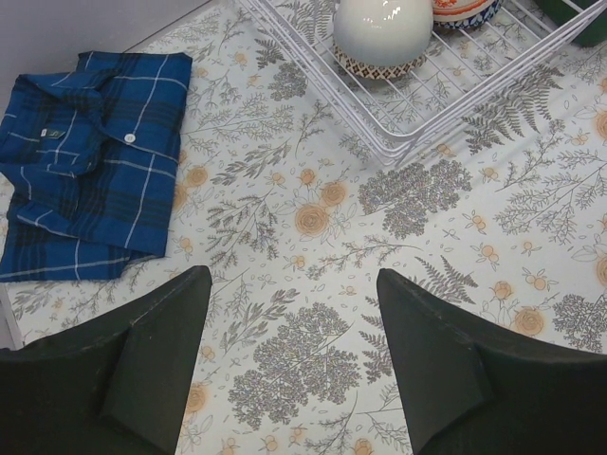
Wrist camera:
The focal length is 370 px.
1. What's the camera's distance to the white bowl at (378, 28)? Round it.
16 inches.
2. How far into the scene is pixel (427, 258), counting from the camera? Round it.
16 inches.
3. I'd like the distance from the camera to pixel (423, 44). Round it.
17 inches.
4. Is distance camera to pixel (270, 14) smaller than 10 inches? (yes/no)
No.
5. Roughly how far is the white bowl at (378, 28) from pixel (398, 199) in the actual scene? Round it.
7 inches.
6. What's the camera depth reading for pixel (398, 199)? Round it.
17 inches.
